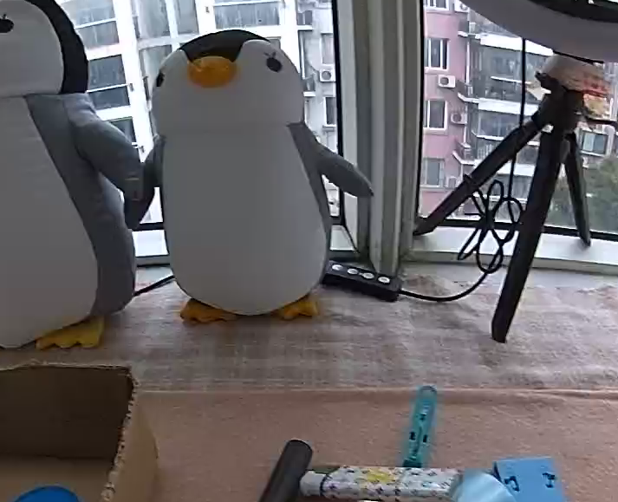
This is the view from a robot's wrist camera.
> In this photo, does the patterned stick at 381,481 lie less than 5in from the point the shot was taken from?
No.
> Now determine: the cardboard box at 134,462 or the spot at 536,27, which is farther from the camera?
spot at 536,27
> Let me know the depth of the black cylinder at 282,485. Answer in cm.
25.0
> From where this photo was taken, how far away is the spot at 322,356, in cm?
37.2
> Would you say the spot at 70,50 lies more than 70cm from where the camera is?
No.
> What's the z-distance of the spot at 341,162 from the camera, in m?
0.391
